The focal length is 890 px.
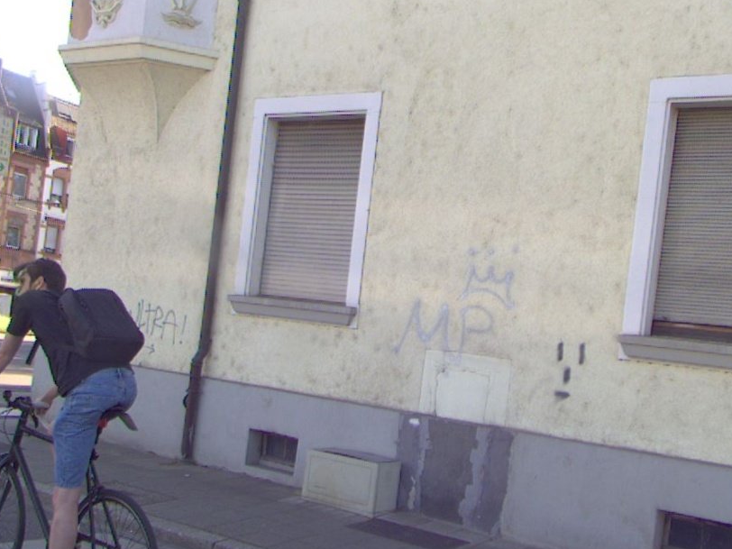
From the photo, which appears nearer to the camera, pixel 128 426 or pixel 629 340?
pixel 128 426

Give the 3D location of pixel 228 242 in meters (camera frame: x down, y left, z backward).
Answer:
(-0.30, 1.38, -9.15)

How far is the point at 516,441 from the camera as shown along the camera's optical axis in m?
7.03

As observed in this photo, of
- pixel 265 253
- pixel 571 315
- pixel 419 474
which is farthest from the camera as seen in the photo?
pixel 265 253

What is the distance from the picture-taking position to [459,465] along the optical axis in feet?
23.9

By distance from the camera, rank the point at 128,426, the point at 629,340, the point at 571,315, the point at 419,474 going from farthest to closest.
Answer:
the point at 419,474 → the point at 571,315 → the point at 629,340 → the point at 128,426

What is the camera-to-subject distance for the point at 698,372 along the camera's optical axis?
641 centimetres

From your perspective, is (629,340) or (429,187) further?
(429,187)

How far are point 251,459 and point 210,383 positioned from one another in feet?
2.86

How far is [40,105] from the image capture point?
71043 millimetres

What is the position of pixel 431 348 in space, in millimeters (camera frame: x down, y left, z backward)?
(623, -572, -7681)

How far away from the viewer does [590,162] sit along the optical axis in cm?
707

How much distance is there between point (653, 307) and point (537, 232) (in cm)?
110

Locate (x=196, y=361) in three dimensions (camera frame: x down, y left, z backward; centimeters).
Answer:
(86, 169, -899)

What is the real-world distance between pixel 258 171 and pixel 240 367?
74.3 inches

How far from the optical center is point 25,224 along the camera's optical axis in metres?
67.3

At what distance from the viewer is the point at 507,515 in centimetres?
697

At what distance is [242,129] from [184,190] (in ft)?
3.06

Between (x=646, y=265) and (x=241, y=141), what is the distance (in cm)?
437

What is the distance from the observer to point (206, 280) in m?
9.31

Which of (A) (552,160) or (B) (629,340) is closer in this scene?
(B) (629,340)

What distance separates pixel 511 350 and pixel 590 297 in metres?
0.78

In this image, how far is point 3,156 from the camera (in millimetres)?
11462
